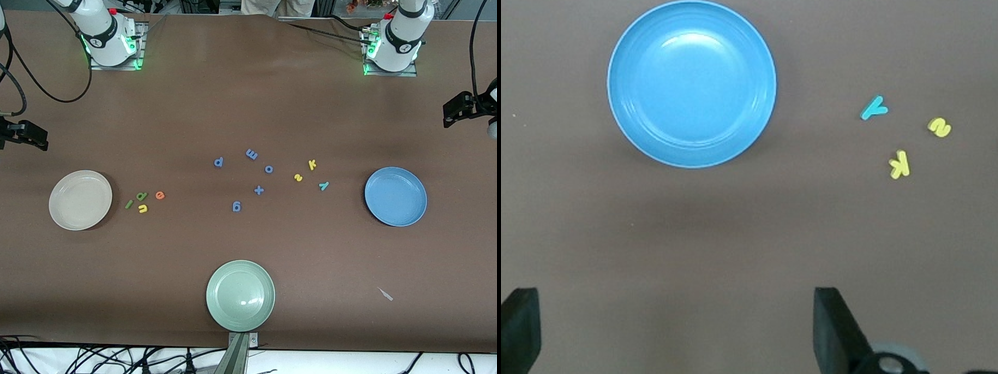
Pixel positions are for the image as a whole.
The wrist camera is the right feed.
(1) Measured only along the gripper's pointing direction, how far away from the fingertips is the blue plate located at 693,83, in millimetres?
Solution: 407mm.
